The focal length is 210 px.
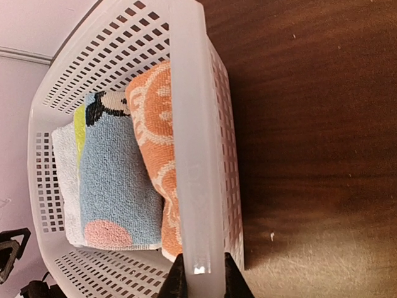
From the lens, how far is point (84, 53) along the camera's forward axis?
168mm

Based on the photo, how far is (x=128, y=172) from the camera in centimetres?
15.4

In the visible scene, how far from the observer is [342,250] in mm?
119

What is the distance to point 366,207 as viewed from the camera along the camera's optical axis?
111mm

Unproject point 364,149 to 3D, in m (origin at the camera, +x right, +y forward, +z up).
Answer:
(0.112, 0.114, -0.001)

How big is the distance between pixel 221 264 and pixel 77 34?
0.669 ft

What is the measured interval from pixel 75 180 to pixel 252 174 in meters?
0.216

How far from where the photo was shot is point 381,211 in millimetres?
104

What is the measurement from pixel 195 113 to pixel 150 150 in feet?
0.182

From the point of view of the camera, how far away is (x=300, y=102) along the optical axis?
0.142 m

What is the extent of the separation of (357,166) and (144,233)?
163mm

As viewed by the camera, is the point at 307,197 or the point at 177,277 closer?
the point at 177,277

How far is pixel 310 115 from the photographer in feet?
0.453

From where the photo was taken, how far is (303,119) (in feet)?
0.464

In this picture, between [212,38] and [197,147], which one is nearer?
[197,147]

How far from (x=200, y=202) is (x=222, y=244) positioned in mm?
18

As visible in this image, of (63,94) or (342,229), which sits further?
(63,94)

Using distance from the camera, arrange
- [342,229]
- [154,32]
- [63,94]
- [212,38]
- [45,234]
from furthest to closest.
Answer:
[45,234]
[63,94]
[212,38]
[154,32]
[342,229]

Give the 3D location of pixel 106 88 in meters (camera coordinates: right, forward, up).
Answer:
(-0.104, 0.219, 0.068)

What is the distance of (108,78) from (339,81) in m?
0.212

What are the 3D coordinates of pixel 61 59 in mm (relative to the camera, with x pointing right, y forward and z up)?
(-141, 175, 91)

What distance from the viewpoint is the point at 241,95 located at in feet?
0.565

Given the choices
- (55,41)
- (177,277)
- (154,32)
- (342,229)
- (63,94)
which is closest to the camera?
(177,277)
